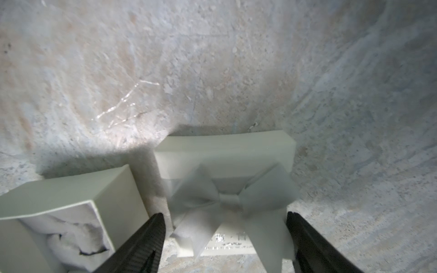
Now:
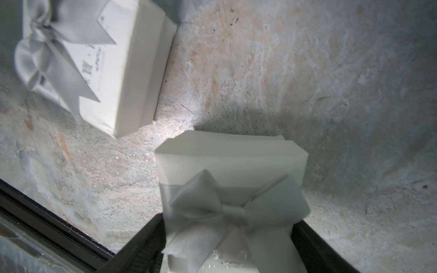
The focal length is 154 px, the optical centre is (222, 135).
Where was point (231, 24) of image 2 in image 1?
[5, 52]
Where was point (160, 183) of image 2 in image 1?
moved
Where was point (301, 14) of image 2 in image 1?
[77, 30]
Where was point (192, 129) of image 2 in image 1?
[25, 175]
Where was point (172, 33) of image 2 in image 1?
out of view
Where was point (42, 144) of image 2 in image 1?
out of view
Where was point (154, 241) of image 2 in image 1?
on the gripper
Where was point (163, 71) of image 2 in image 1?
out of view
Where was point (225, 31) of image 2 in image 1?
[2, 60]
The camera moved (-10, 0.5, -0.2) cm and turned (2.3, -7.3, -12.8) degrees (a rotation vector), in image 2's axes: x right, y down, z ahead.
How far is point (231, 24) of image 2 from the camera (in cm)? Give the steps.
Same point in image 1: (5, 52)
Lens distortion: small, but non-square pixels can throw off triangulation
Estimated depth ≈ 10.0 cm
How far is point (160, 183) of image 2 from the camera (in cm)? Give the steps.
Same point in image 1: it moved, so can't triangulate
Estimated depth ≈ 7.3 cm
